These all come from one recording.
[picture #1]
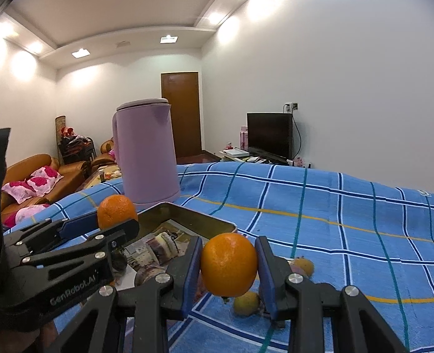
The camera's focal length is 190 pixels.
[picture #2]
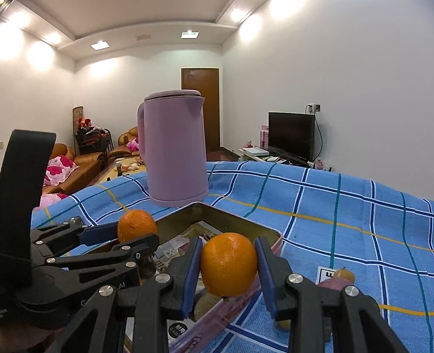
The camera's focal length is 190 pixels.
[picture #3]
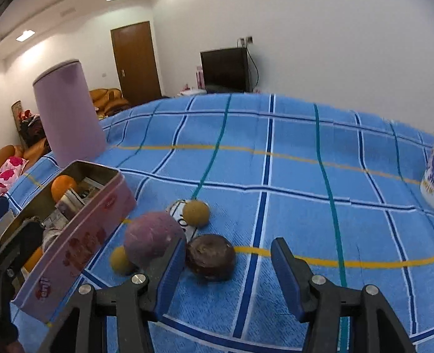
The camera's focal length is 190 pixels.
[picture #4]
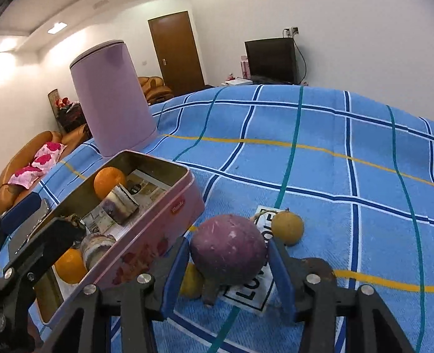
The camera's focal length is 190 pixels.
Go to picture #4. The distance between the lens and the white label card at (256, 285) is 0.12 m.
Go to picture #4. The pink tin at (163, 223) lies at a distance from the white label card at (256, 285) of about 0.09 m.
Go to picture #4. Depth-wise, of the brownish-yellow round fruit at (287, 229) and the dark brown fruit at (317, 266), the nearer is the dark brown fruit.
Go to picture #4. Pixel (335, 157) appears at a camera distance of 0.21 m.
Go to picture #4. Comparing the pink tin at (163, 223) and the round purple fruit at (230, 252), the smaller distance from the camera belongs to the round purple fruit.
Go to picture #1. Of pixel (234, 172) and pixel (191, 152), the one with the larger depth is pixel (191, 152).
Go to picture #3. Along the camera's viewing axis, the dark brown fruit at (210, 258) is 0.13 m out.
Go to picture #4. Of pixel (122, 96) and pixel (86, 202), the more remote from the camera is pixel (122, 96).
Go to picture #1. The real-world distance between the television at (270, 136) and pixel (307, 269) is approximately 1.93 m.
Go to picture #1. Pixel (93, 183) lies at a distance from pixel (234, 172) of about 1.81 m.
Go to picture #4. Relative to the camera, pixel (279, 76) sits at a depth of 1.60 m.
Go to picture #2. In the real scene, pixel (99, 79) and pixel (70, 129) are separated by 1.30 m, point to point.
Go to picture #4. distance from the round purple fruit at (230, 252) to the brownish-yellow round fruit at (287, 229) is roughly 0.06 m
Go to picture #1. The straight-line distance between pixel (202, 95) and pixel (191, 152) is 1.39 m.
